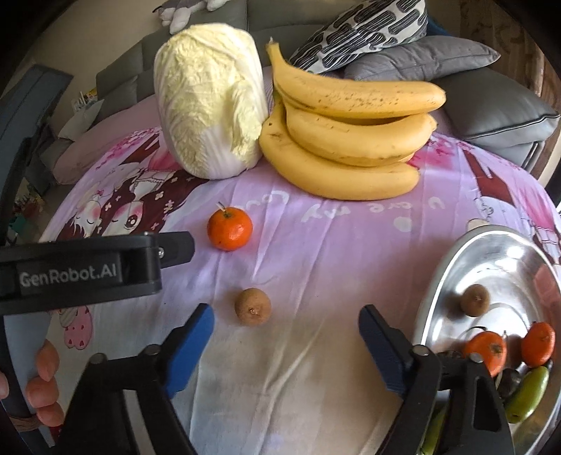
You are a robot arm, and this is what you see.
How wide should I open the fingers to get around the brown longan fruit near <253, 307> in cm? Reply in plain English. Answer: roughly 2.4 cm
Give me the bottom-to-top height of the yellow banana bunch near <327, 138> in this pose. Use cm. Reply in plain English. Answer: I'd say 6.6 cm.
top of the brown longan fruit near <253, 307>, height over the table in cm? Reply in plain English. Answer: It reaches 1.8 cm.
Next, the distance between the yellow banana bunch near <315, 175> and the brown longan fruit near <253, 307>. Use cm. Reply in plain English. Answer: That's roughly 12.6 cm.
